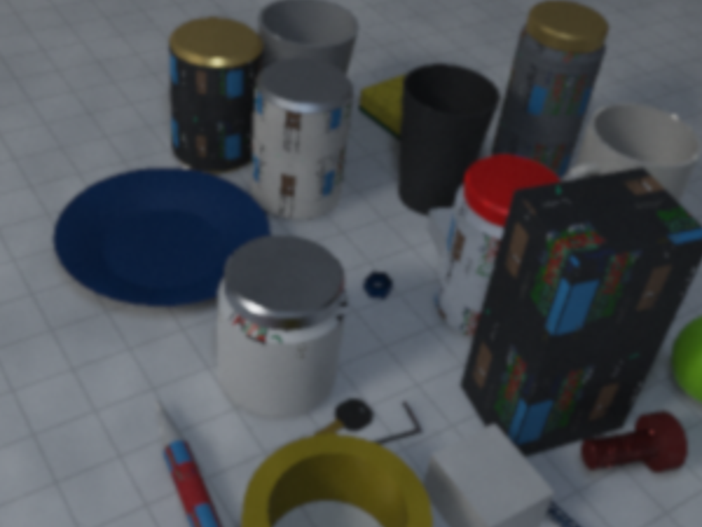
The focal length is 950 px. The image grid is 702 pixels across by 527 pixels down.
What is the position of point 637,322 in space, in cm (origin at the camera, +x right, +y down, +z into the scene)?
(16.7, 3.4, 55.2)

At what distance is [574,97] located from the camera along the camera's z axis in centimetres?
77.1

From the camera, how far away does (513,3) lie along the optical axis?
1093 mm

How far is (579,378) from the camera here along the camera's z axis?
1.867ft

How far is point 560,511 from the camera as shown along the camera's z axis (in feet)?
1.876

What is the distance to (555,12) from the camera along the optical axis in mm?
764

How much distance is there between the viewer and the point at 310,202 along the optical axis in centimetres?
74.7

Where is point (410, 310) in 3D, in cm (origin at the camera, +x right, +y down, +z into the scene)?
(4.4, 3.5, 70.0)

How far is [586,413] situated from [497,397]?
5.7 centimetres

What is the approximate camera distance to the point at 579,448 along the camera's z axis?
62.1 centimetres

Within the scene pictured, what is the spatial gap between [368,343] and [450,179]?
0.535 feet

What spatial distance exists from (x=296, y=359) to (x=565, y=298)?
0.545ft

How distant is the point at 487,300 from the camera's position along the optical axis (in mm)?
589

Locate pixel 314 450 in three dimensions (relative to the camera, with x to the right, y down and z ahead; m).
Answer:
(-0.020, 0.106, 0.538)

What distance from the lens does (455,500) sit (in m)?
0.551
